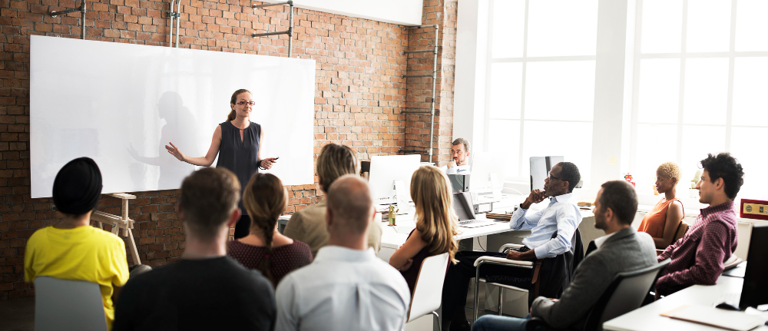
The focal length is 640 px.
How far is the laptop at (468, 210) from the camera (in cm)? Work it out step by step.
Endpoints: (458, 222), (494, 222)
Real size ≈ 29.3 cm
Size in pixels = 494 - 458 = 36 px
Distance from the camera = focal length × real size / size in pixels = 640 × 29.3 / 36 = 520.9 cm
